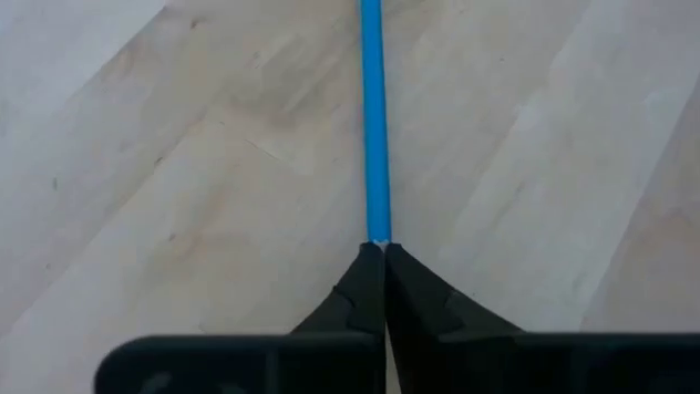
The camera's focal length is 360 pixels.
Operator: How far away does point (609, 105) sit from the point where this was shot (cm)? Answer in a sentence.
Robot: From where the picture was taken, point (609, 105) is about 12.1 cm away.
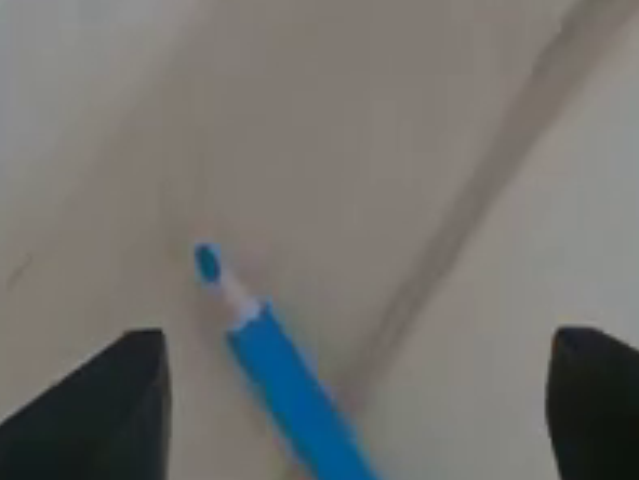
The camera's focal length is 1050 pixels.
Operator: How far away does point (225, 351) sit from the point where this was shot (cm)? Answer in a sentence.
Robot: From where the picture was taken, point (225, 351) is about 15.5 cm away.
